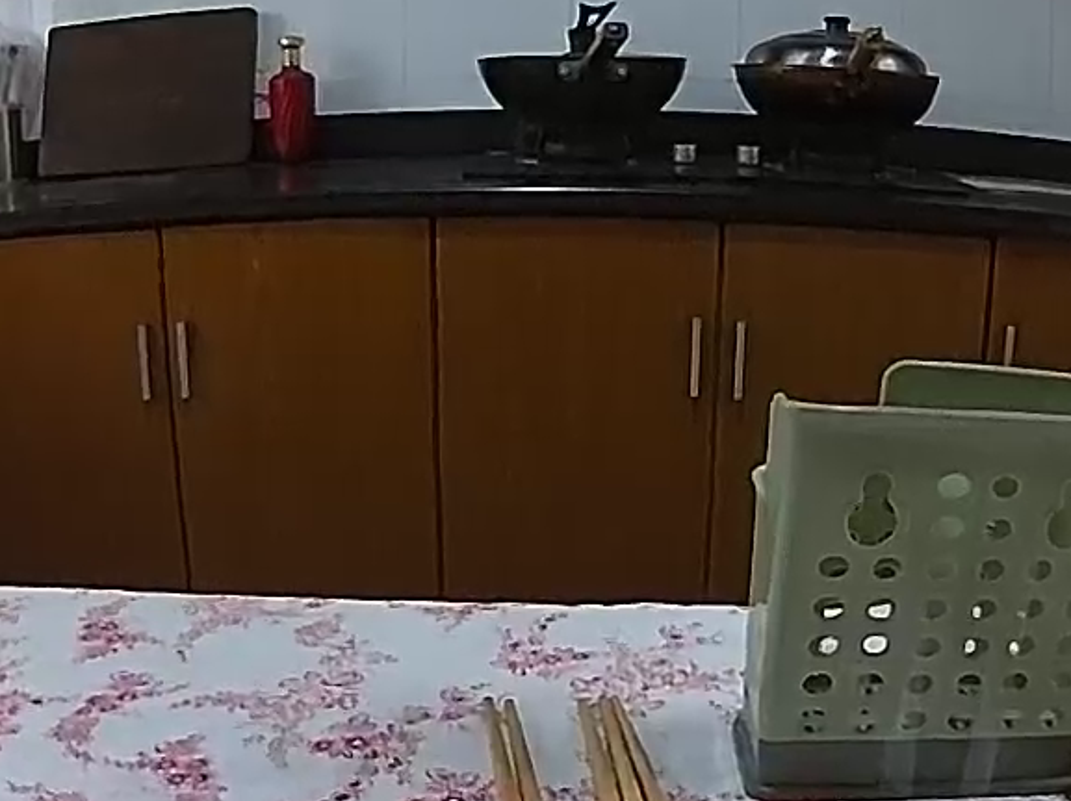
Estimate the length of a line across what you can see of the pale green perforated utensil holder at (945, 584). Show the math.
True size ≈ 15.3 cm
Opposite edges: (931, 795), (967, 367)
Size in the image = √((967 - 931)² + (795 - 367)²) = 430 px
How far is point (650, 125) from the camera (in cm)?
163.2
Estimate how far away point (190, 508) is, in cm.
157.8
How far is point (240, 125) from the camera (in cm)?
185.5
